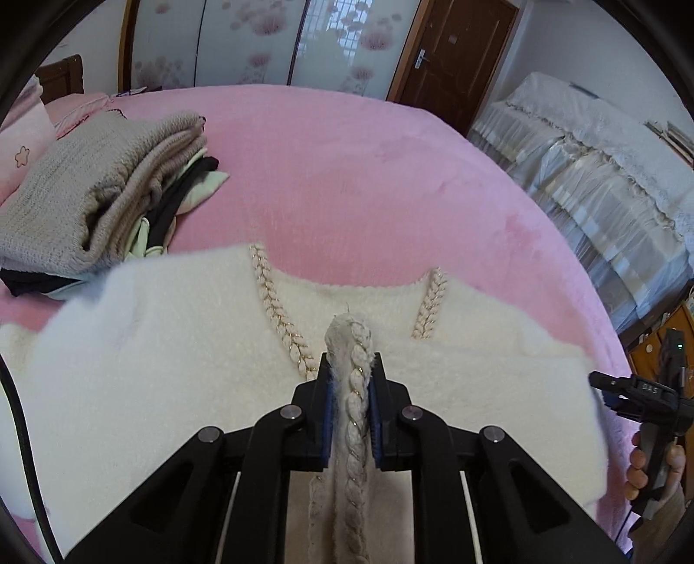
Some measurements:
Of the point at (x=413, y=437) and the point at (x=297, y=320), the more remote from the camera is the point at (x=297, y=320).
From the camera's viewpoint, the closer of the point at (x=492, y=471) and the point at (x=299, y=391) is the point at (x=492, y=471).
Straight-line distance, the point at (x=212, y=112) to the point at (x=297, y=320): 71.7 centimeters.
From the viewpoint of this photo, the point at (x=237, y=76) is 126.7 centimeters away.
The camera is separated from the point at (x=212, y=112) by 55.0 centimeters.
The camera is separated from the point at (x=484, y=147) by 134.2 centimeters.
The Euclidean distance from the point at (x=492, y=471) to the point at (x=237, y=76) measures 212.0 centimeters.
